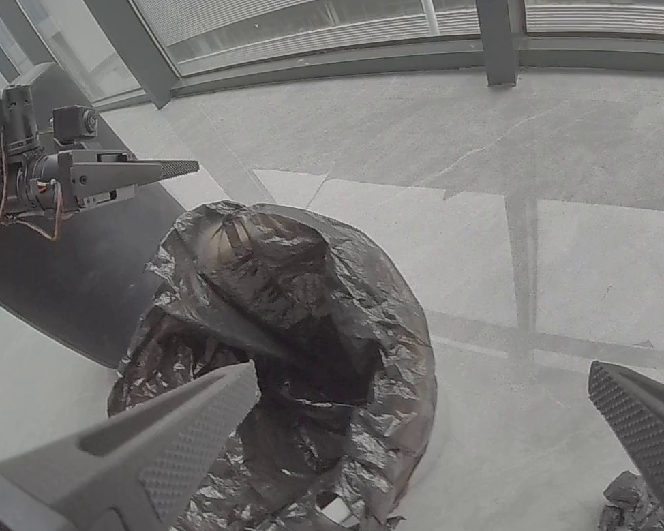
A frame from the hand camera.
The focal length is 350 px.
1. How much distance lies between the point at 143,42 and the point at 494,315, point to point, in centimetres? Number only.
169.9
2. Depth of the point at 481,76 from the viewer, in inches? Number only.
27.0
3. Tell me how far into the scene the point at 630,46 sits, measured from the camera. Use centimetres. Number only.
46.8
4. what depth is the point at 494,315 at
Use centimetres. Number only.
41.8
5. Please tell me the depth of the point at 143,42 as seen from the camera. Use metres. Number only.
1.302
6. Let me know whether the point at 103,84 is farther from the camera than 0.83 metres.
Yes.
